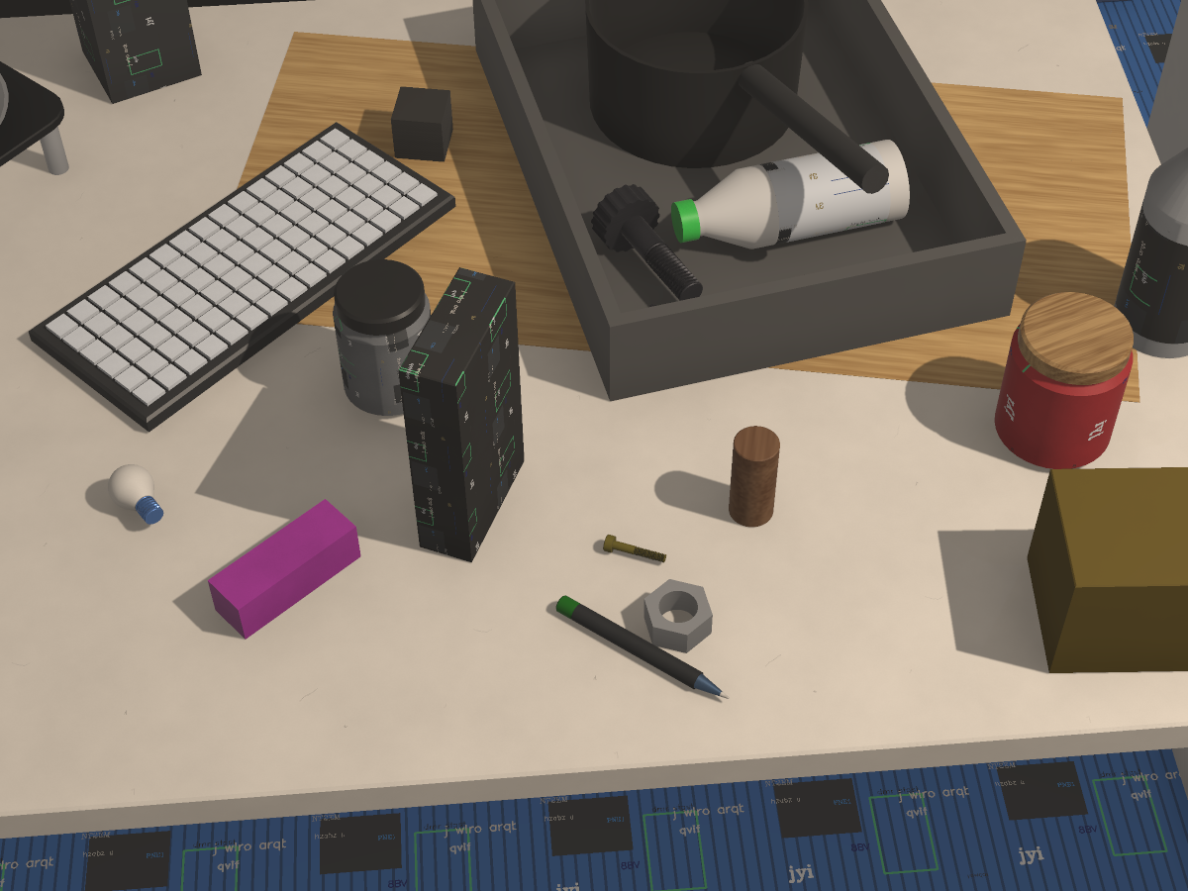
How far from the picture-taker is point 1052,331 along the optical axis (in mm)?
1287

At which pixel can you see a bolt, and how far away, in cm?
[631,549], 129.1 cm

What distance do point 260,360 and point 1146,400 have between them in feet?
2.040

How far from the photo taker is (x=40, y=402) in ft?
4.553

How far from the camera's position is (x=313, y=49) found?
5.364 ft

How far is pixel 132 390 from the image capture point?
4.510 feet

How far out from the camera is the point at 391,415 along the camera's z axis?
1.369 m

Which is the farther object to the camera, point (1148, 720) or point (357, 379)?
point (357, 379)

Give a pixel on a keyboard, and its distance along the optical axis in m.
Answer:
[239, 274], 1.443 m

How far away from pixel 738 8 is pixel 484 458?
535 millimetres

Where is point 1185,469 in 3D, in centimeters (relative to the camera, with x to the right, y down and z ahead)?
(36.4, 1.5, 122.3)

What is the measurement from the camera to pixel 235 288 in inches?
56.49

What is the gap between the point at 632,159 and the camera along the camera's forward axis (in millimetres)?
1541

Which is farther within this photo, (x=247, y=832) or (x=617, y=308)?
(x=247, y=832)

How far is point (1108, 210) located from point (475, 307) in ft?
1.833

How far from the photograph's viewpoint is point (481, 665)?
124.4cm

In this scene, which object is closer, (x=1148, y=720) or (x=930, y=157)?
(x=1148, y=720)

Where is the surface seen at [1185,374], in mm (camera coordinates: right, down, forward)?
(416, -50, 1398)

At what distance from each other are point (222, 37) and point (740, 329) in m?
0.559
